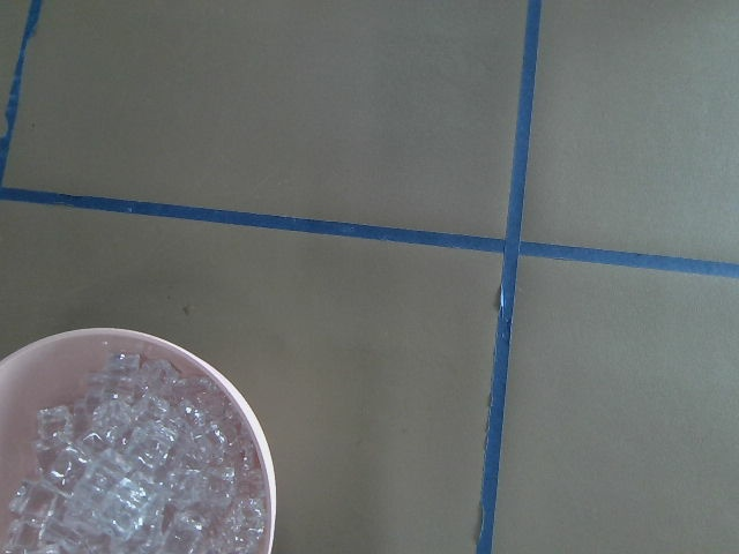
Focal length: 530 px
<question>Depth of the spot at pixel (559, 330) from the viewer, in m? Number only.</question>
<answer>0.384</answer>
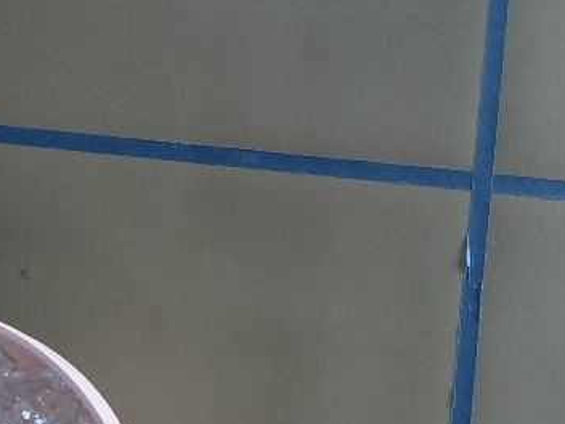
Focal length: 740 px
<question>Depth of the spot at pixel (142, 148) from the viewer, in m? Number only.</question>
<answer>0.402</answer>
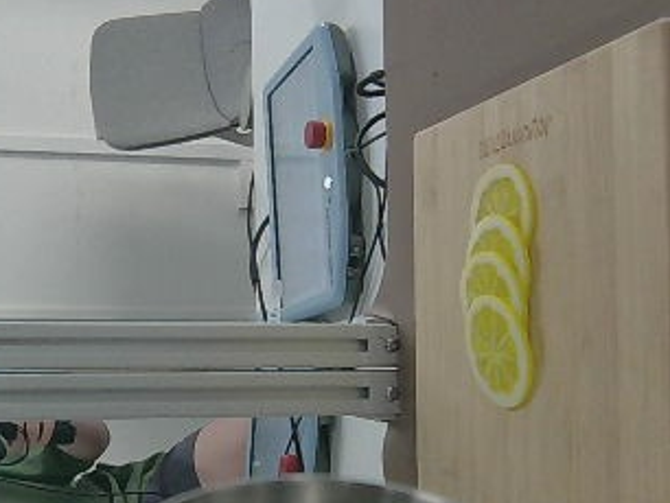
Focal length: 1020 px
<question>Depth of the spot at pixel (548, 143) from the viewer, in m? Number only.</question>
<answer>0.513</answer>
